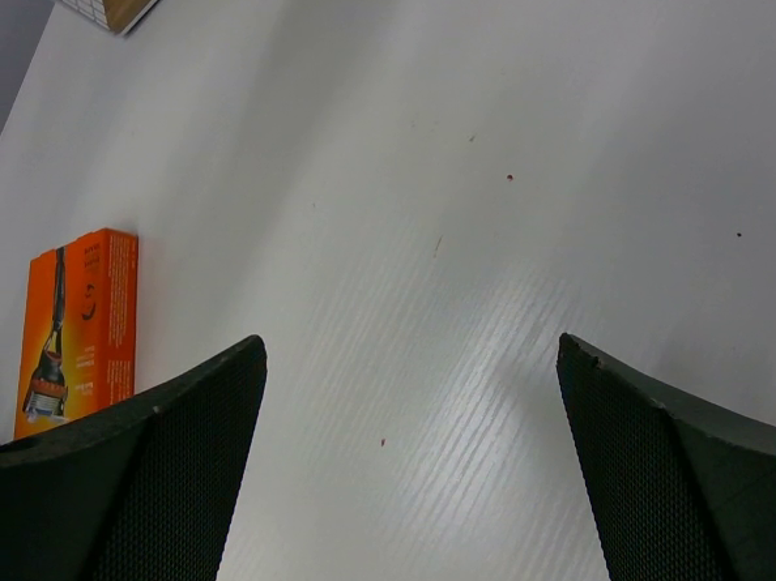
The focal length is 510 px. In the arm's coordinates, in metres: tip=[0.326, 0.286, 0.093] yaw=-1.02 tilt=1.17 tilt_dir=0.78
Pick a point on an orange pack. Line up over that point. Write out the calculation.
Orange pack: at (80, 327)
Spot straight below the gripper: (503, 368)
Gap right in the image ~ -0.289 m
Gap up in the image ~ 0.039 m
Image right, in the arm's axes = (cos(yaw), sin(yaw)) = (cos(-1.02), sin(-1.02)) = (0.523, -0.852)
Image up, in the arm's axes = (-sin(yaw), cos(yaw)) = (0.852, 0.523)
Move = gap right * image right + gap up * image up = -0.289 * (0.523, -0.852) + 0.039 * (0.852, 0.523) = (-0.118, 0.267) m
Target = tip + move = (0.326, 0.286) + (-0.118, 0.267) = (0.208, 0.553) m
Length of the move = sqrt((-0.118)**2 + 0.267**2) = 0.292 m
Lined up before moving (within 0.02 m)? 0.292 >= 0.02, so no
